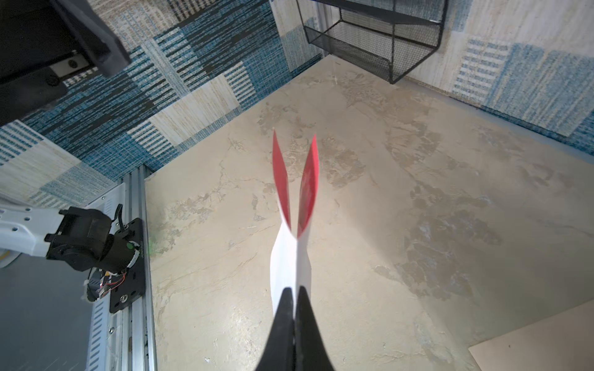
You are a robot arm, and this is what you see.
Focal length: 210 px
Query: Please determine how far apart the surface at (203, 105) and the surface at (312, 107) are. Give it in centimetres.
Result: 35.4
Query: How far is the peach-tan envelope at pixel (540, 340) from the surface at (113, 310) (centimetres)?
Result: 64.5
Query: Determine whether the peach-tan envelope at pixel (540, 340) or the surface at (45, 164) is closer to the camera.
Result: peach-tan envelope at pixel (540, 340)
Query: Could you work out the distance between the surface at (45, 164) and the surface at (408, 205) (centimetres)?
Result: 88.0
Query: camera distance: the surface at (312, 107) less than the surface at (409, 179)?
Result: no
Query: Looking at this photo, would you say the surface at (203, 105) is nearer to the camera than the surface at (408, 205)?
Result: no
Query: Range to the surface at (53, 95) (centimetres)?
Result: 16.4
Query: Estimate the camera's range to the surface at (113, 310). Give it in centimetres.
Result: 40.2
